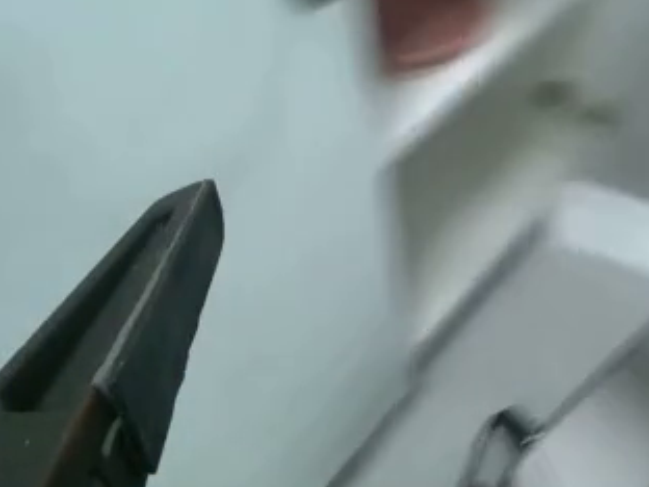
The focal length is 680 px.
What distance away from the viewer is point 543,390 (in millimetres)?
802

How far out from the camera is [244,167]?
1.270 feet

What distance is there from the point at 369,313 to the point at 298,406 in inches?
3.91

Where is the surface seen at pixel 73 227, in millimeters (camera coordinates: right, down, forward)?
(-108, -7, 318)

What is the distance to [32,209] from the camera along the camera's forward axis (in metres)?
0.297

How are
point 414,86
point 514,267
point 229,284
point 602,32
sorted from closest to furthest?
point 229,284
point 414,86
point 602,32
point 514,267

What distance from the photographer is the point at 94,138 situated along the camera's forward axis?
0.304m

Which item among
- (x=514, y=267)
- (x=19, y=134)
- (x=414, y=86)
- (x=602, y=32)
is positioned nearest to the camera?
(x=19, y=134)

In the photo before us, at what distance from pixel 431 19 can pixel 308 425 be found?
371 millimetres

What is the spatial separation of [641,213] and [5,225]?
883mm

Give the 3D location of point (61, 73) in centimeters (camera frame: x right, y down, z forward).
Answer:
(-9.9, -6.5, 27.9)

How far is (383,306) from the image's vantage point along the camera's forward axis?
62.6cm

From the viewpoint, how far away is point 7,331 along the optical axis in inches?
12.43

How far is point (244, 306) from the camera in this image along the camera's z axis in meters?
0.449

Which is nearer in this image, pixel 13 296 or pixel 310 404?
pixel 13 296

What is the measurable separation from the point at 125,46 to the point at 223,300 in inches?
7.02

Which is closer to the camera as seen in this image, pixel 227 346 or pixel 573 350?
pixel 227 346

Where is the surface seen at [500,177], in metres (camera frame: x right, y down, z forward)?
(0.230, -0.085, 0.880)

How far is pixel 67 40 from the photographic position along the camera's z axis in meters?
0.275

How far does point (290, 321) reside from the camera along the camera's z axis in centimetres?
50.5

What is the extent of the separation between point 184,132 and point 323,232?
16.5 cm

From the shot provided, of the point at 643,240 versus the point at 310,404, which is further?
the point at 643,240

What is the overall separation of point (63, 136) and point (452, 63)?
1.204 ft
